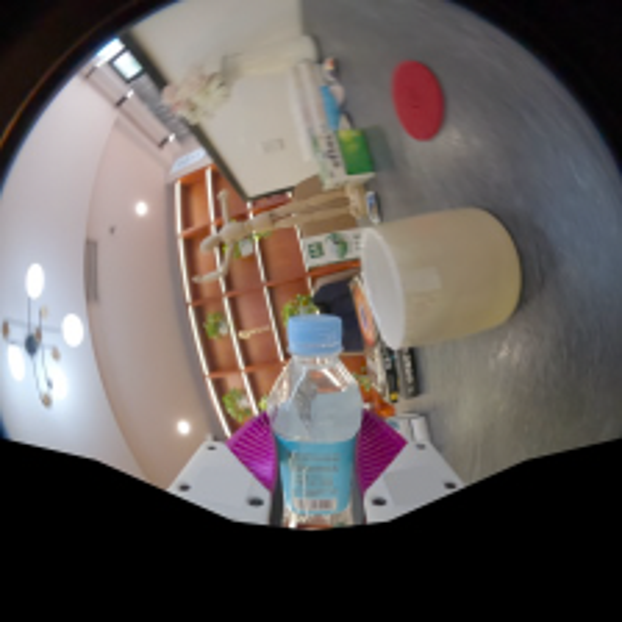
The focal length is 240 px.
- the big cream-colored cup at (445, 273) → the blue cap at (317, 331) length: 7 cm
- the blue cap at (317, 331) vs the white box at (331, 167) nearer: the blue cap
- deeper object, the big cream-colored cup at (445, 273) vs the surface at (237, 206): the surface at (237, 206)
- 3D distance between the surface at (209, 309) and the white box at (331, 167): 245 cm
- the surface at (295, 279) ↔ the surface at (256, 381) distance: 118 cm
